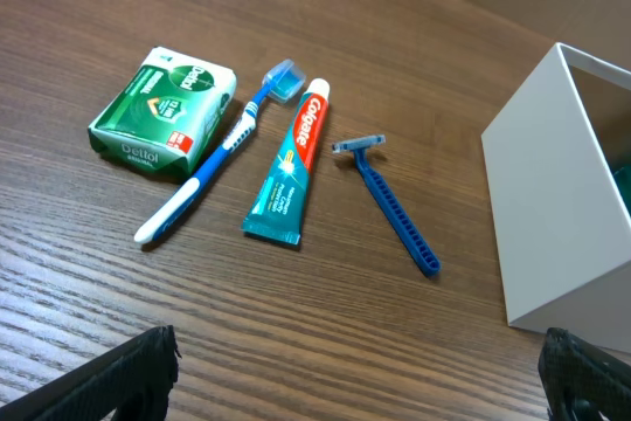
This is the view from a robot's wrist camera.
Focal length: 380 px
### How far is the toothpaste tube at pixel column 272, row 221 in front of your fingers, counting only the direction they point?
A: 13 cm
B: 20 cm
A

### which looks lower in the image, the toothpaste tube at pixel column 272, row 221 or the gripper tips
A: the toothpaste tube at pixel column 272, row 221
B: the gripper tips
B

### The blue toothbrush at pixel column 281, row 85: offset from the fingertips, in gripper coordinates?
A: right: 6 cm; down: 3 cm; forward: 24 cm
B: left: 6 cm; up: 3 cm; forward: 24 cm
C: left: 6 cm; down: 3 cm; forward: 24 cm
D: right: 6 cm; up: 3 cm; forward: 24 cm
B

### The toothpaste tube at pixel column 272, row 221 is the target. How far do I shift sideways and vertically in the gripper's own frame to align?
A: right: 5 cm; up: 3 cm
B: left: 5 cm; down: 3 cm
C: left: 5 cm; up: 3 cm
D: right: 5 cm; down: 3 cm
B

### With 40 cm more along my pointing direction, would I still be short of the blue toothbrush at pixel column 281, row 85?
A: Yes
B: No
B

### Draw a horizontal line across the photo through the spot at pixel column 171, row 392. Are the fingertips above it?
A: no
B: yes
B

